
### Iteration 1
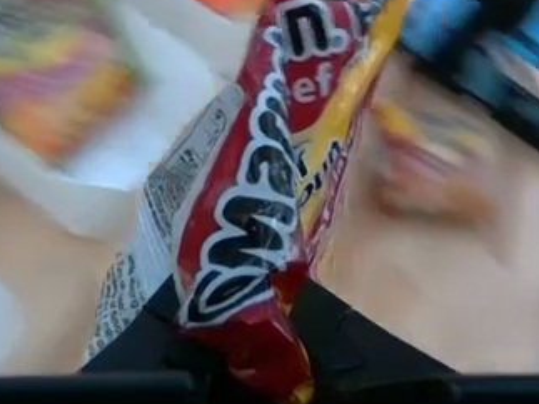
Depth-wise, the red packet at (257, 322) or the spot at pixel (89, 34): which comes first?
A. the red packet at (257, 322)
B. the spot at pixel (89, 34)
A
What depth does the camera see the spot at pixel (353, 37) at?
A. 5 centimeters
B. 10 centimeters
B

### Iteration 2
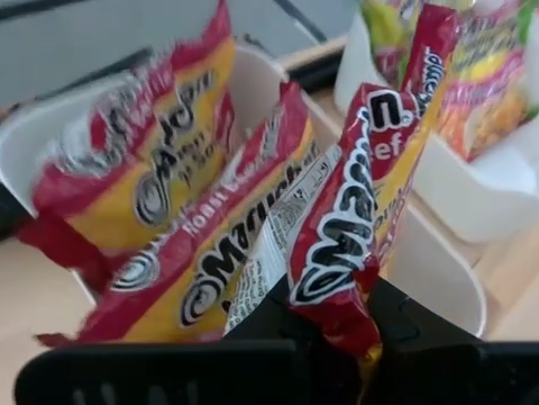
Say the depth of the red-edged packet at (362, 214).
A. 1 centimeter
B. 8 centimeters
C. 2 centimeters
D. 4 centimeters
B
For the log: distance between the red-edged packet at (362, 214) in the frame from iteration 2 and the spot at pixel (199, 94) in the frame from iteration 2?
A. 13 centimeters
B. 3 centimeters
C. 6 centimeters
A
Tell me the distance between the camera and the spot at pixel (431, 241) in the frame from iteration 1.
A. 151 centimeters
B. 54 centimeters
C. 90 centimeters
B
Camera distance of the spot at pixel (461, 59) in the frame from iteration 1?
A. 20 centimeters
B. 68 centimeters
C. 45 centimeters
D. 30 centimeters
B
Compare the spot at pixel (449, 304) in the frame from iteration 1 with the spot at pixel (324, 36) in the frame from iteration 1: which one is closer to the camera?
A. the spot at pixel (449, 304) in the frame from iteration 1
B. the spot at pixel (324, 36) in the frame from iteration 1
B
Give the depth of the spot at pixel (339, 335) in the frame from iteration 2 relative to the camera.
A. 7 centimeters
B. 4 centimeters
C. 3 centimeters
A
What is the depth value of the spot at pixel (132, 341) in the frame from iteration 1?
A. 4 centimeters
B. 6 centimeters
B
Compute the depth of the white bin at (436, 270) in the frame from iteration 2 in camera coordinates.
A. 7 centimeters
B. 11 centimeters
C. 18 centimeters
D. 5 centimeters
C
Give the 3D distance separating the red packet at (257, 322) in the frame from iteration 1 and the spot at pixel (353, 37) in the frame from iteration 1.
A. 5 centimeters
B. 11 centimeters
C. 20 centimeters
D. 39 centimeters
A
